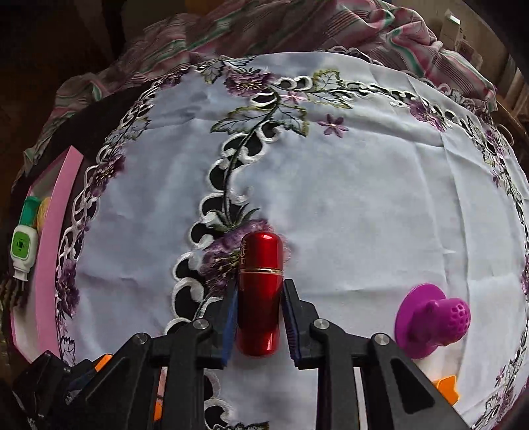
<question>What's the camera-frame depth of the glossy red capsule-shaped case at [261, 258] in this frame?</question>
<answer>10.8 centimeters</answer>
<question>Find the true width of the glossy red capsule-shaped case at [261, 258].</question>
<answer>2.3 centimeters</answer>
